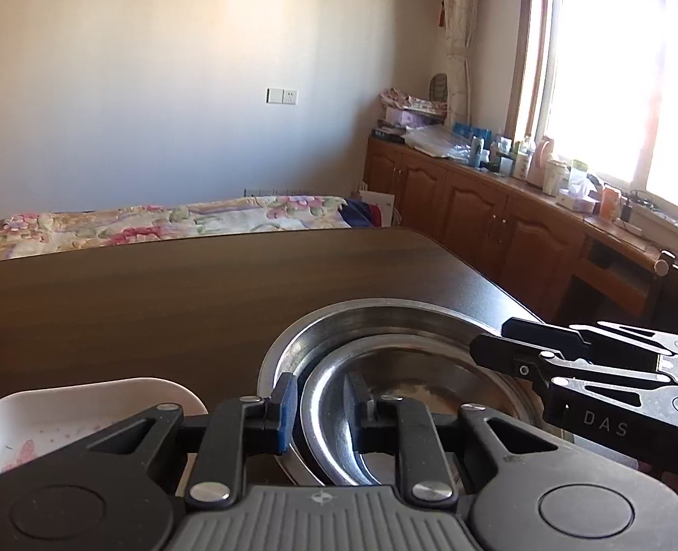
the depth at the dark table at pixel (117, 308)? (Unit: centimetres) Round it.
About 29cm
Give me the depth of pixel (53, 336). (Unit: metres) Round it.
About 0.24m
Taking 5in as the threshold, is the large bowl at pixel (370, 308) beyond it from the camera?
Yes
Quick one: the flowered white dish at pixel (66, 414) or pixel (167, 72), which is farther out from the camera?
Pixel (167, 72)
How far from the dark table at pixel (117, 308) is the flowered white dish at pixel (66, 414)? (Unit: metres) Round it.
About 0.14m
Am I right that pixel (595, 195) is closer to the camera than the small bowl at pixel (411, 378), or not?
No
